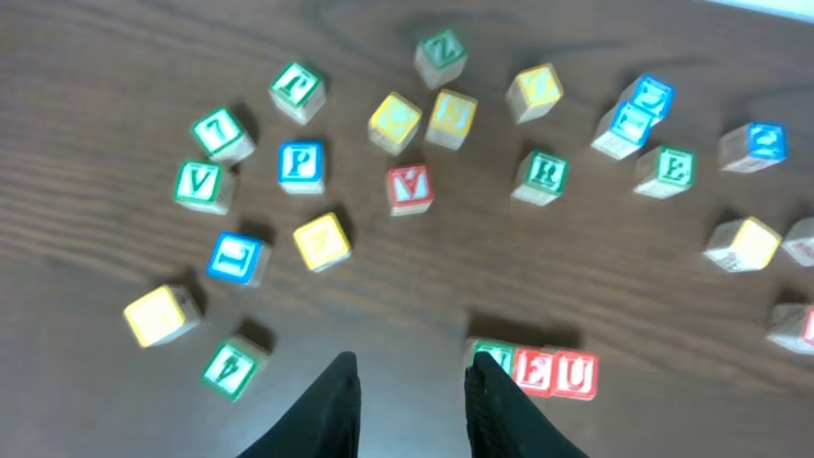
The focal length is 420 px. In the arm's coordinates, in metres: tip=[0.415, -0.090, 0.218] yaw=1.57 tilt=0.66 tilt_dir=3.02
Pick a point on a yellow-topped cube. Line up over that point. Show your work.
Yellow-topped cube: at (321, 239)
Going straight down, the gripper lands at: (379, 332)
Error right in the image ≈ -0.044 m
Error up in the image ≈ 0.065 m
Image right, in the arm's axes = (cos(yaw), sin(yaw)) = (cos(1.57), sin(1.57)) = (0.001, 1.000)
Image up, in the arm's axes = (-sin(yaw), cos(yaw)) = (-1.000, 0.001)
Move = error right × image right + error up × image up = -0.044 × (0.001, 1.000) + 0.065 × (-1.000, 0.001) = (-0.065, -0.044) m
Target = tip + move = (0.415, -0.090) + (-0.065, -0.044) = (0.350, -0.134) m
Distance to move = √((-0.065)² + (-0.044)²) = 0.078 m
Lined up before the move (within 0.02 m)? 0.078 ≥ 0.02, so no
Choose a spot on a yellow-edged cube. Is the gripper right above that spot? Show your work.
Yellow-edged cube: at (453, 112)
Going straight down, the gripper lands at: (379, 332)
Error right in the image ≈ 0.051 m
Error up in the image ≈ 0.166 m
Image right, in the arm's axes = (cos(yaw), sin(yaw)) = (cos(1.57), sin(1.57)) = (0.001, 1.000)
Image up, in the arm's axes = (-sin(yaw), cos(yaw)) = (-1.000, 0.001)
Move = error right × image right + error up × image up = 0.051 × (0.001, 1.000) + 0.166 × (-1.000, 0.001) = (-0.166, 0.051) m
Target = tip + move = (0.415, -0.090) + (-0.166, 0.051) = (0.249, -0.039) m
Distance to move = √((-0.166)² + 0.051²) = 0.174 m
Lined up (within 0.02 m)? 0.174 ≥ 0.02, so no
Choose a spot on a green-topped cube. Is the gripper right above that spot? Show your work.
Green-topped cube: at (298, 84)
Going straight down, the gripper lands at: (379, 332)
Error right in the image ≈ -0.068 m
Error up in the image ≈ 0.184 m
Image right, in the arm's axes = (cos(yaw), sin(yaw)) = (cos(1.57), sin(1.57)) = (0.001, 1.000)
Image up, in the arm's axes = (-sin(yaw), cos(yaw)) = (-1.000, 0.001)
Move = error right × image right + error up × image up = -0.068 × (0.001, 1.000) + 0.184 × (-1.000, 0.001) = (-0.184, -0.068) m
Target = tip + move = (0.415, -0.090) + (-0.184, -0.068) = (0.231, -0.158) m
Distance to move = √((-0.184)² + (-0.068)²) = 0.196 m
Lined up (within 0.02 m)? 0.196 ≥ 0.02, so no
